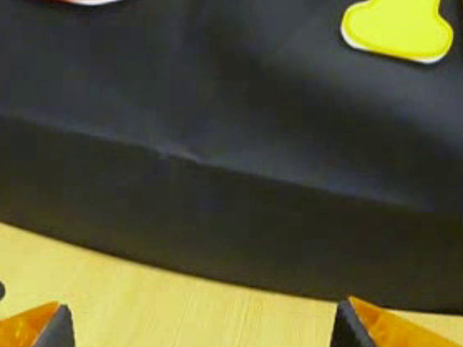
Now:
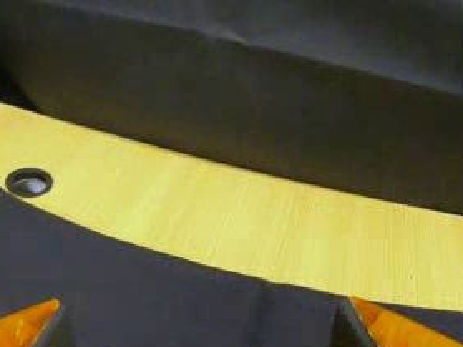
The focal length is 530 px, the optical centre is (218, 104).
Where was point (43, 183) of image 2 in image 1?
out of view
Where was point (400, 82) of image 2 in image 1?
[351, 194]
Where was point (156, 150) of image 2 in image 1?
[106, 257]
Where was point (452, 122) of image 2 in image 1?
[402, 229]
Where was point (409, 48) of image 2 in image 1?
[359, 162]
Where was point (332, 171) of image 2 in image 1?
[283, 278]
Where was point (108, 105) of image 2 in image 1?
[57, 212]
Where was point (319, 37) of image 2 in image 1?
[270, 152]
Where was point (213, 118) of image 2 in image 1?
[163, 228]
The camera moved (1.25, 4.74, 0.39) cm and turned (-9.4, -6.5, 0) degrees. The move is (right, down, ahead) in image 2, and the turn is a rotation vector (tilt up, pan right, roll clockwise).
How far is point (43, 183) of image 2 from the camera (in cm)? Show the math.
Match in image 1: out of view, so can't triangulate
Depth ≈ 59.4 cm
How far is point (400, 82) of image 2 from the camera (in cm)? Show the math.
Match in image 1: (351, 194)
Lens distortion: too large to triangulate
Depth ≈ 55.4 cm
